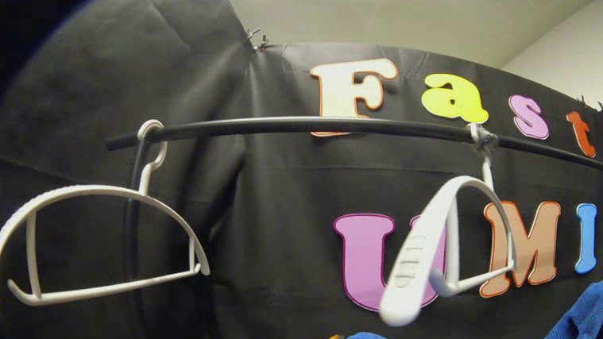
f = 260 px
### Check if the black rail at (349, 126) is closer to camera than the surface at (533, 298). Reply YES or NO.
YES.

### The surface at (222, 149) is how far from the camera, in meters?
0.619 m or so.

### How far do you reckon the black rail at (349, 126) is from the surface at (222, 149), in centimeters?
About 45.2 cm.

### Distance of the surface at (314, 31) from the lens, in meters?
Depth: 1.769 m.

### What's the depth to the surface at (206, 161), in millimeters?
556 mm, roughly.

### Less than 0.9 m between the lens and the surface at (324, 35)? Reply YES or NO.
NO.

